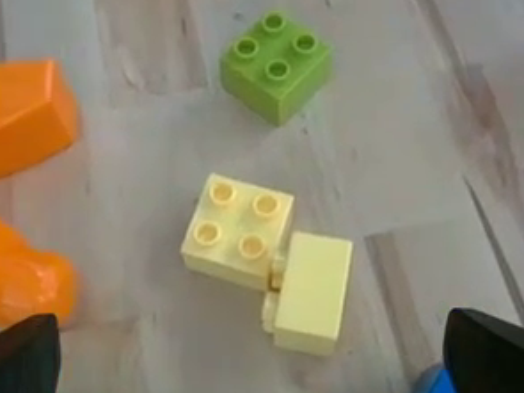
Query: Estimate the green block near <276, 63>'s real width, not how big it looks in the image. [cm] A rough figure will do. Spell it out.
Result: four centimetres
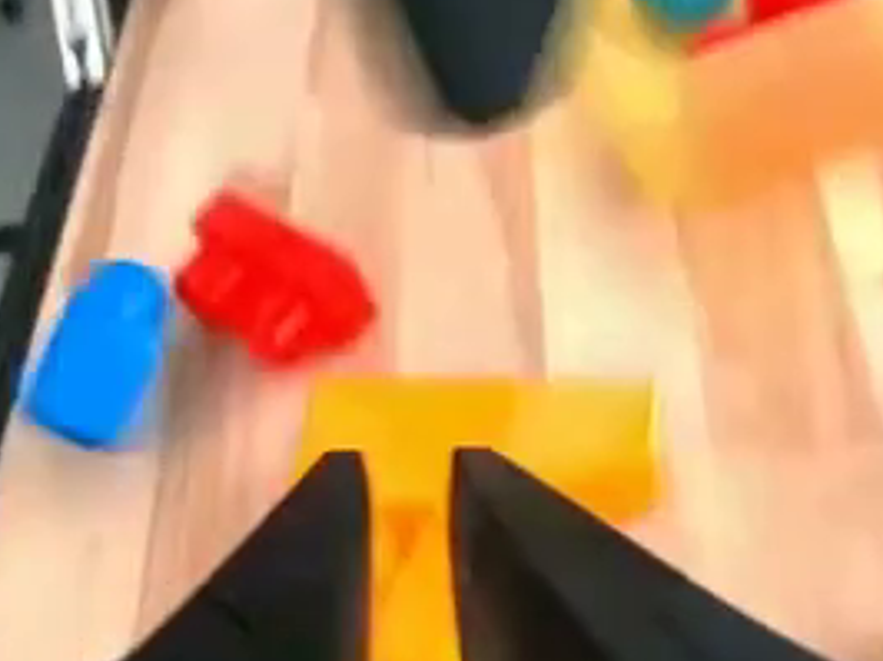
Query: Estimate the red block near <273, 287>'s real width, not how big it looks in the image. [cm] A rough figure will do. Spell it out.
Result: four centimetres
